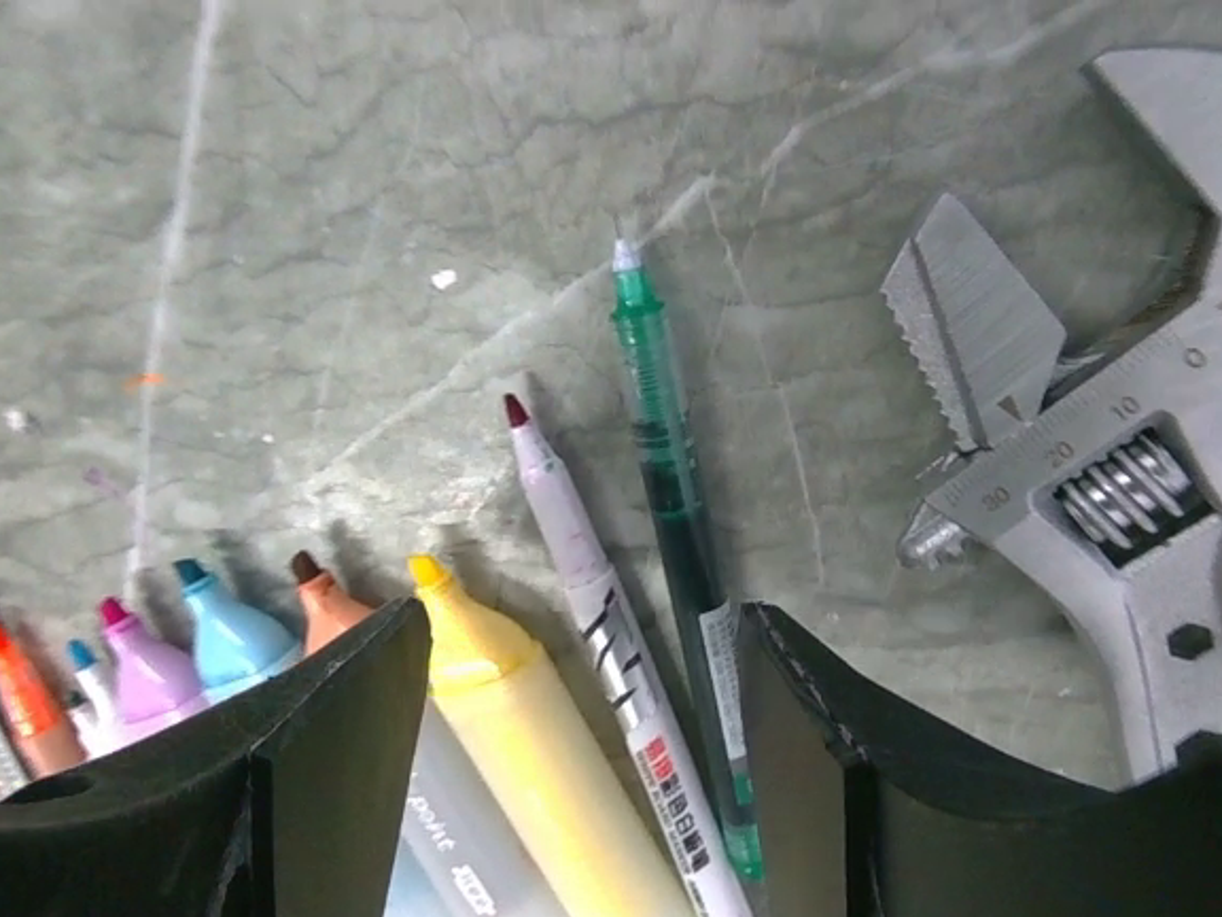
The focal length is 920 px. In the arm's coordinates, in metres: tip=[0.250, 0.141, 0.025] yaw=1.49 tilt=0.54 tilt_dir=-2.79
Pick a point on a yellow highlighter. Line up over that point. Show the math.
Yellow highlighter: pixel (544, 807)
Going straight down, the gripper lands at: (605, 588)
Gap right in the picture ≈ -0.011 m
Gap up in the picture ≈ -0.046 m
Picture right, in the arm's axes = (cos(yaw), sin(yaw)) = (cos(1.49), sin(1.49)) = (0.081, 0.997)
Picture up, in the arm's axes = (-sin(yaw), cos(yaw)) = (-0.997, 0.081)
Move = gap right × picture right + gap up × picture up = -0.011 × (0.081, 0.997) + (-0.046) × (-0.997, 0.081) = (0.045, -0.015) m
Goal = tip + move = (0.250, 0.141) + (0.045, -0.015) = (0.295, 0.126) m
Distance to move = √(0.045² + (-0.015)²) = 0.047 m
Already lined up (within 0.02 m)? 0.047 ≥ 0.02, so no
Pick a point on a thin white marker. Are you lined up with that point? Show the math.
Thin white marker: pixel (605, 661)
Going straight down, the gripper lands at: (605, 588)
Gap right in the picture ≈ 0.000 m
Gap up in the picture ≈ -0.014 m
Picture right, in the arm's axes = (cos(yaw), sin(yaw)) = (cos(1.49), sin(1.49)) = (0.081, 0.997)
Picture up, in the arm's axes = (-sin(yaw), cos(yaw)) = (-0.997, 0.081)
Move = gap right × picture right + gap up × picture up = 0.000 × (0.081, 0.997) + (-0.014) × (-0.997, 0.081) = (0.014, -0.001) m
Goal = tip + move = (0.250, 0.141) + (0.014, -0.001) = (0.264, 0.140) m
Distance to move = √(0.014² + (-0.001)²) = 0.014 m
Lined up (within 0.02 m)? 0.014 < 0.02, so yes
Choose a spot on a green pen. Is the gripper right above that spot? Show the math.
Green pen: pixel (660, 446)
Going straight down, the gripper lands at: (605, 588)
Gap right in the picture ≈ 0.010 m
Gap up in the picture ≈ 0.027 m
Picture right, in the arm's axes = (cos(yaw), sin(yaw)) = (cos(1.49), sin(1.49)) = (0.081, 0.997)
Picture up, in the arm's axes = (-sin(yaw), cos(yaw)) = (-0.997, 0.081)
Move = gap right × picture right + gap up × picture up = 0.010 × (0.081, 0.997) + 0.027 × (-0.997, 0.081) = (-0.026, 0.012) m
Goal = tip + move = (0.250, 0.141) + (-0.026, 0.012) = (0.224, 0.153) m
Distance to move = √((-0.026)² + 0.012²) = 0.029 m
Lined up (within 0.02 m)? 0.029 ≥ 0.02, so no
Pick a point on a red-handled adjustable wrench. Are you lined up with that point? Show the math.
Red-handled adjustable wrench: pixel (1172, 406)
Going straight down, the gripper lands at: (605, 588)
Gap right in the picture ≈ 0.080 m
Gap up in the picture ≈ 0.040 m
Picture right, in the arm's axes = (cos(yaw), sin(yaw)) = (cos(1.49), sin(1.49)) = (0.081, 0.997)
Picture up, in the arm's axes = (-sin(yaw), cos(yaw)) = (-0.997, 0.081)
Move = gap right × picture right + gap up × picture up = 0.080 × (0.081, 0.997) + 0.040 × (-0.997, 0.081) = (-0.033, 0.083) m
Goal = tip + move = (0.250, 0.141) + (-0.033, 0.083) = (0.217, 0.224) m
Distance to move = √((-0.033)² + 0.083²) = 0.089 m
Lined up (within 0.02 m)? 0.089 ≥ 0.02, so no
